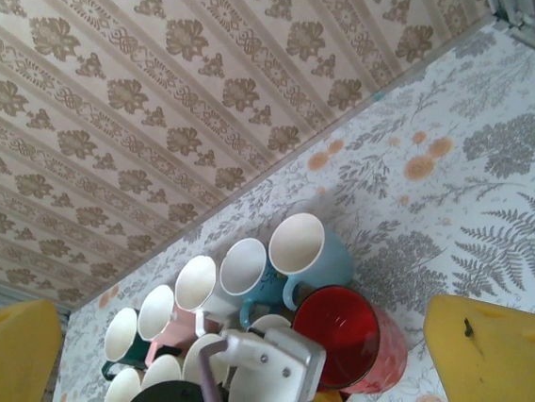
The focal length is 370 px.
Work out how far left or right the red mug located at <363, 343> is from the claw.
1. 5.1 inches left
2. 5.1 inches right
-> 2
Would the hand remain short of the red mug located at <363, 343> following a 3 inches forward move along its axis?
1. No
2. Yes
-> 2
